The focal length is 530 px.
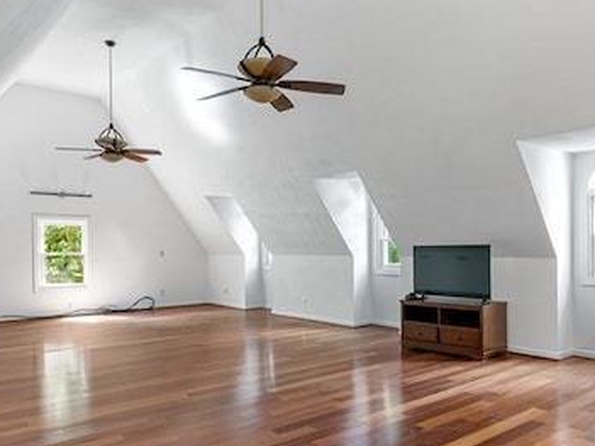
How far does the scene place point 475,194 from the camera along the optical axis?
577 cm

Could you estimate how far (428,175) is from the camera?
598 cm

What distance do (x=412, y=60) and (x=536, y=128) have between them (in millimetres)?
1285

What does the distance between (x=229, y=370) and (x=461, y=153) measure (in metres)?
3.26

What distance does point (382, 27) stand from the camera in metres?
4.76

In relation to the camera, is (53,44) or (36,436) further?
(53,44)

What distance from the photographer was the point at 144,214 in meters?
11.2

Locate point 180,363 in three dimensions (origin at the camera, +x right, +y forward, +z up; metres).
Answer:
(-1.25, 5.75, -1.53)

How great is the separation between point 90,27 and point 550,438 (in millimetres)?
6209

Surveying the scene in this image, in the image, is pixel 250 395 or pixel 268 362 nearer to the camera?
pixel 250 395

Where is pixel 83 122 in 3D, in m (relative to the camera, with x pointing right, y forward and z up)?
(-4.00, 10.46, 1.86)

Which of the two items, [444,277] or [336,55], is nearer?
[336,55]

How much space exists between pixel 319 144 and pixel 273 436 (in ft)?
13.5

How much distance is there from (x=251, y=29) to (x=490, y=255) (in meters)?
3.59

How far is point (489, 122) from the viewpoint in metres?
4.99

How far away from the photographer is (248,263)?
35.8ft

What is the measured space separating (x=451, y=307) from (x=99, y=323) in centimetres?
611

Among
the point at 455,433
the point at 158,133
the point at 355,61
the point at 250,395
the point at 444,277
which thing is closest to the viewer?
the point at 455,433

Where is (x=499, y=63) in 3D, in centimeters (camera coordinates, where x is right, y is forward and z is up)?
(168, 441, 131)

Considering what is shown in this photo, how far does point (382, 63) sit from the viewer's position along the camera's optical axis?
201 inches

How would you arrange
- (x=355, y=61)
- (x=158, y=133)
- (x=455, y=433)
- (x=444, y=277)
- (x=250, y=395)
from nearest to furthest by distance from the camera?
(x=455, y=433), (x=250, y=395), (x=355, y=61), (x=444, y=277), (x=158, y=133)

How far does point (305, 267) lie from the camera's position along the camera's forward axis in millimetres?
9147

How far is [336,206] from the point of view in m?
7.93
